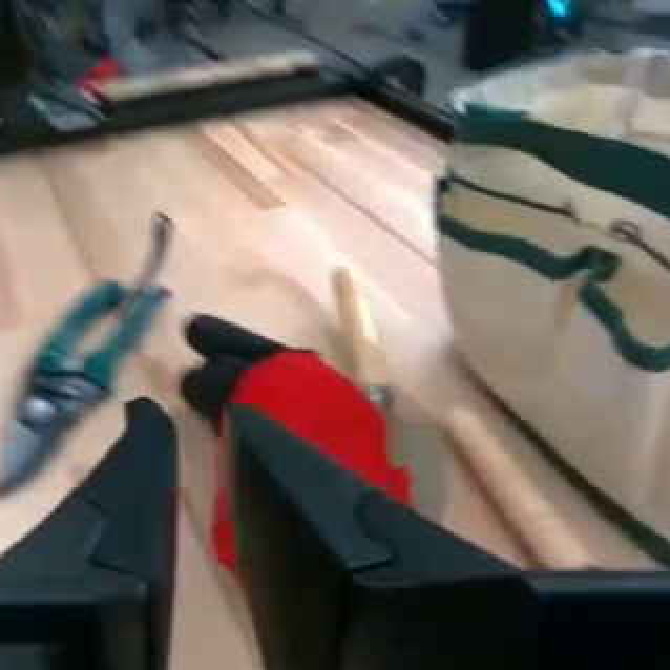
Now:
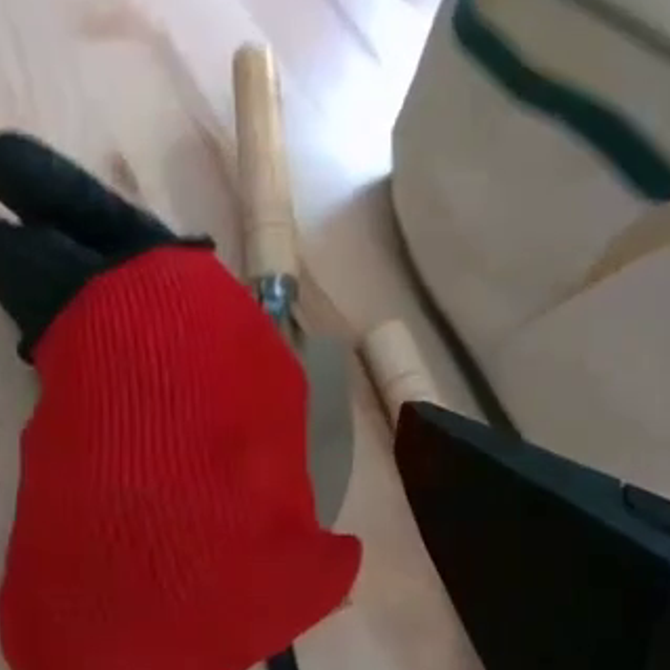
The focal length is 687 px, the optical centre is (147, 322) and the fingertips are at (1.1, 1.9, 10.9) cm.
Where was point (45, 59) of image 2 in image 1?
[219, 299]
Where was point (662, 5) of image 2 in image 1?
[529, 190]
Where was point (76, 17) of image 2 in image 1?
[238, 277]
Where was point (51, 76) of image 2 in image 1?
[225, 308]
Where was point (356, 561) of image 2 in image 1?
[407, 478]
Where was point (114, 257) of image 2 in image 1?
[256, 360]
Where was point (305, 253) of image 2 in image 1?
[399, 380]
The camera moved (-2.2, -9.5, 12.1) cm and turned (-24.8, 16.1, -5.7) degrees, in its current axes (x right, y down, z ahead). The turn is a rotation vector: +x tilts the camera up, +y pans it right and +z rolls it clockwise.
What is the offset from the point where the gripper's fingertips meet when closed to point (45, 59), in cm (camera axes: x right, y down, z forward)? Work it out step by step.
Match in image 1: (219, 299)
Lens distortion: small
Corrected for the turn = (219, 299) rotated by (24.8, -16.1, 5.7) degrees = (37, -29)
Shift in y = -29 - 59 = -88 px
Pixels from centre = -29 - 322 = -351 px
Depth = (focal length * move down - pixels from centre * move ahead) / shift = (687 * (-9.5) - (-351) * 12.1) / (-88) = (-6526.5 - (-4247.1)) / (-88) = -2279.4 / (-88) = 25.9 cm
Right of the camera = (x - centre x) * depth / focal length = (45 - 147) * 25.9 / 687 = -3.8 cm
Down from the camera = (y - centre y) * depth / focal length = (59 - 322) * 25.9 / 687 = -9.9 cm
From the fingertips = (right, down, depth) - fingertips = (-3.8, -9.9, 25.9) - (1.1, 1.9, 10.9) = (-4.9, -11.8, 15.0) cm
Would closing now pinch that exact spot? no
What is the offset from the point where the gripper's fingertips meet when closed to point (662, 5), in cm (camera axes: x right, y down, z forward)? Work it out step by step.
Match in image 1: (529, 190)
Lens distortion: small
Corrected for the turn = (529, 190) rotated by (24.8, -16.1, 5.7) degrees = (373, -96)
Shift in x = 373 - 662 = -289 px
Pixels from centre = 373 - 147 = 226 px
Depth = (focal length * move right - pixels from centre * move ahead) / shift = (687 * (-2.2) - 226 * 12.1) / (-289) = (-1511.4 - 2734.6) / (-289) = -4246 / (-289) = 14.7 cm
Right of the camera ~ 11.2 cm
Down from the camera ~ -6.9 cm
From the fingertips = (right, down, depth) - fingertips = (11.2, -6.9, 14.7) - (1.1, 1.9, 10.9) = (10.1, -8.8, 3.8) cm
Would closing now pinch that exact spot? no
